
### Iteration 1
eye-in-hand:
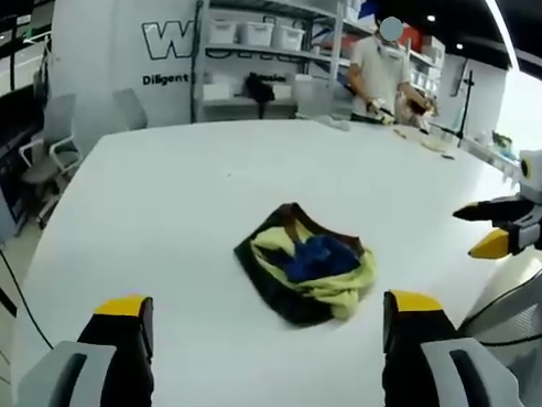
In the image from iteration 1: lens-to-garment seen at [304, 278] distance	0.290 metres

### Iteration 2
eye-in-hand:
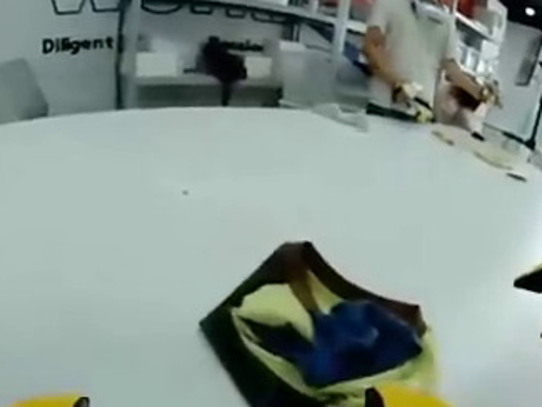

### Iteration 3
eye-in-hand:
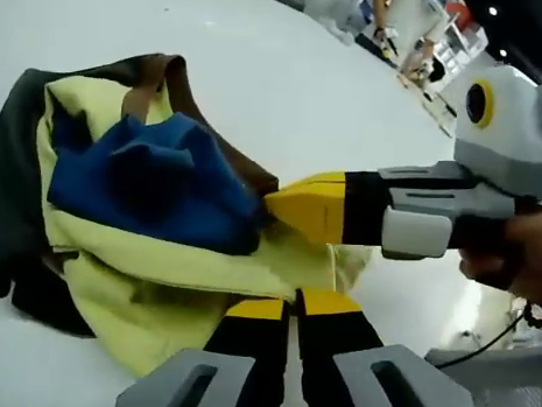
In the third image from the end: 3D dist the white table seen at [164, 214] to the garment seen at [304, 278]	0.309 metres
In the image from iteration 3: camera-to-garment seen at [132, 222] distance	0.097 metres
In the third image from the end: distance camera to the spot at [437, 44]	3.076 metres
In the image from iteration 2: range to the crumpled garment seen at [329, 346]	0.245 metres
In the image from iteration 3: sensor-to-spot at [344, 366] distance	0.054 metres
